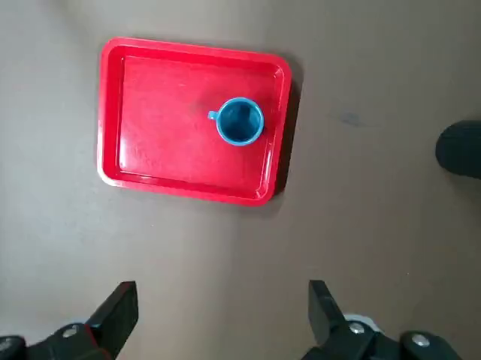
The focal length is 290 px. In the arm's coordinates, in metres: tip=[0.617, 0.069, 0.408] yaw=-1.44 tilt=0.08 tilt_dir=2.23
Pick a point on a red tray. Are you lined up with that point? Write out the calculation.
Red tray: pixel (161, 145)
Where the gripper would land: (252, 176)
Gap right in the image ≈ -0.174 m
Gap up in the image ≈ 0.058 m
Image right, in the arm's axes = (cos(yaw), sin(yaw)) = (cos(-1.44), sin(-1.44)) = (0.130, -0.991)
Image up, in the arm's axes = (-sin(yaw), cos(yaw)) = (0.991, 0.130)
Move = gap right × image right + gap up × image up = -0.174 × (0.130, -0.991) + 0.058 × (0.991, 0.130) = (0.035, 0.180) m
New position = tip + move = (0.617, 0.069) + (0.035, 0.180) = (0.652, 0.249) m
Length of the move = √(0.035² + 0.180²) = 0.183 m
Lined up (within 0.02 m)? 0.183 ≥ 0.02, so no
